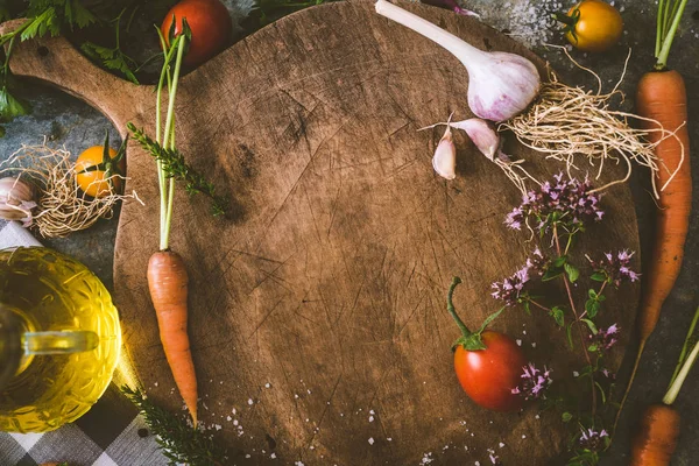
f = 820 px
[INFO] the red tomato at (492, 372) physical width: 5 cm
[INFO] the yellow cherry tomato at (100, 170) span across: 3 cm
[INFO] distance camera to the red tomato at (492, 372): 49 cm
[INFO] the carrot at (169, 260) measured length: 24 cm
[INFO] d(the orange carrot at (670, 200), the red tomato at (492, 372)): 18 cm
